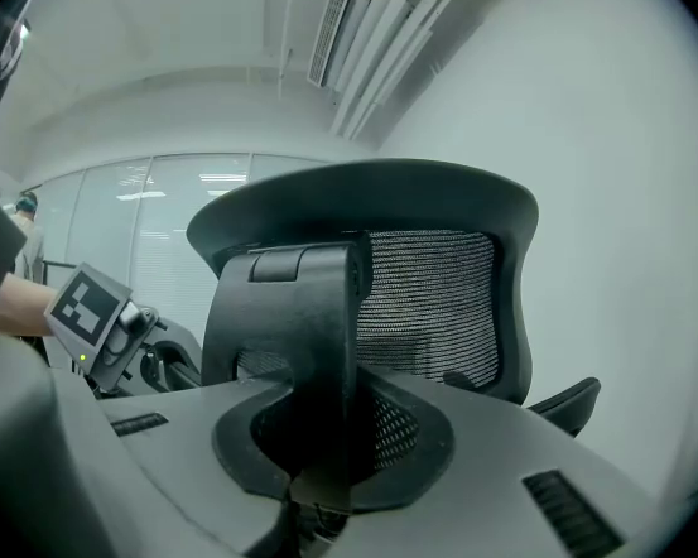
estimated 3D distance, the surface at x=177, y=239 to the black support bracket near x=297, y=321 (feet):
6.5
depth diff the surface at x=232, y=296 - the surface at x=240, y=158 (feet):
-4.6
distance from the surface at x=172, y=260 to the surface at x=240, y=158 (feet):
3.8
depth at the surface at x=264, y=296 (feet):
0.3
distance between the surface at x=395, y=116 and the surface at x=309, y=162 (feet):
3.3
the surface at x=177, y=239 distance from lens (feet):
4.3
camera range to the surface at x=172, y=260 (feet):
4.3
